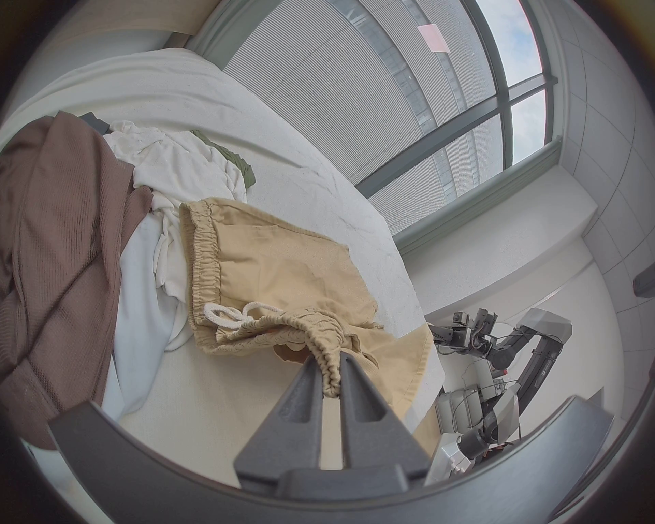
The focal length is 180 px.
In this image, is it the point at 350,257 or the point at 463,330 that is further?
the point at 350,257

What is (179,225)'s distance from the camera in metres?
0.160

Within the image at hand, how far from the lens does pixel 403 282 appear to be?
102.0 centimetres

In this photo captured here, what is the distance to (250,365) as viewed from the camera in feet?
0.629

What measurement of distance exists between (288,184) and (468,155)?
5.750ft

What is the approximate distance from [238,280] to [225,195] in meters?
0.137

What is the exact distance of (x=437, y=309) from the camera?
5.617 feet

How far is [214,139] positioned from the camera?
0.308m

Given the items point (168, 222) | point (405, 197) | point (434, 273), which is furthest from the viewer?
point (434, 273)

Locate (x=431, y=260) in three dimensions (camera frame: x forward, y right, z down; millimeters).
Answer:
(1873, 1211, -27)

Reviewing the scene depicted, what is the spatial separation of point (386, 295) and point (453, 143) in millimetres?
1484

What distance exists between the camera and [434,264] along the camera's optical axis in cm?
183.4

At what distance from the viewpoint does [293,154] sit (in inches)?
24.00

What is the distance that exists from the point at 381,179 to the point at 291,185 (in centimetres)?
112.7

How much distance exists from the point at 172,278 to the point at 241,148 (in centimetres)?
39.0

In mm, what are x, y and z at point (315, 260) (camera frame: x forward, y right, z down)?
(397, -27, -5)

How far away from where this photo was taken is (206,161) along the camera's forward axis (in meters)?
0.215

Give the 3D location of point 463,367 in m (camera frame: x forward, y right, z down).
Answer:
(1.725, 1.776, 1.372)

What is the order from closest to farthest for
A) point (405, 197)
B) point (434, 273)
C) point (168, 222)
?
1. point (168, 222)
2. point (405, 197)
3. point (434, 273)

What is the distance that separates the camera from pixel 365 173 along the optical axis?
1391mm

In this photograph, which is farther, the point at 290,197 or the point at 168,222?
the point at 290,197

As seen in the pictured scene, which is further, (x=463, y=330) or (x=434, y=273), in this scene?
(x=434, y=273)

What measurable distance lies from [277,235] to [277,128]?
60.0 cm
